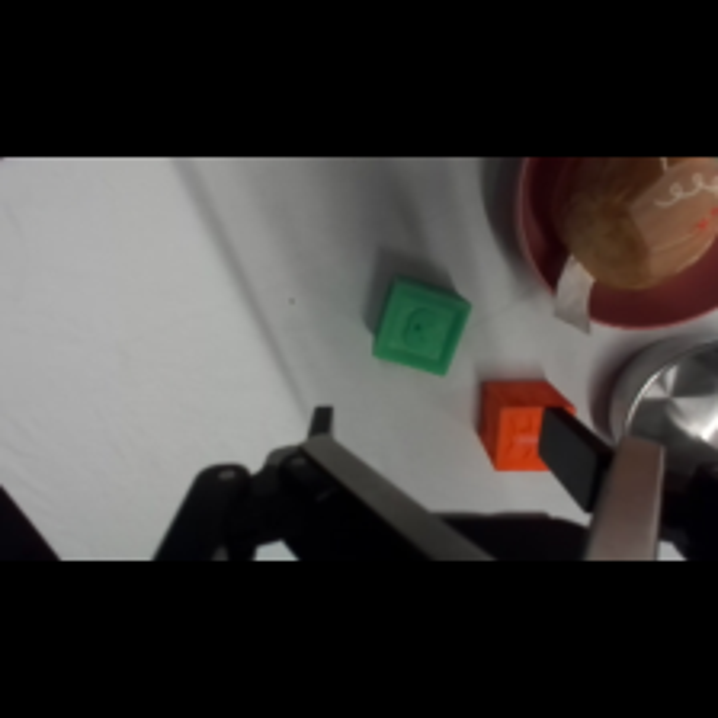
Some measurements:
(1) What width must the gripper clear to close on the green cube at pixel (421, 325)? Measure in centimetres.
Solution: 6.0 centimetres
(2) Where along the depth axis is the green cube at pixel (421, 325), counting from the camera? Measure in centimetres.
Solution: 27.6 centimetres
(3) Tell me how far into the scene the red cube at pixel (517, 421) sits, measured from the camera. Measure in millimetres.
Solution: 292 millimetres
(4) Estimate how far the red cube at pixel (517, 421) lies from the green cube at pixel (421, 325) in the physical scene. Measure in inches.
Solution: 4.1 inches
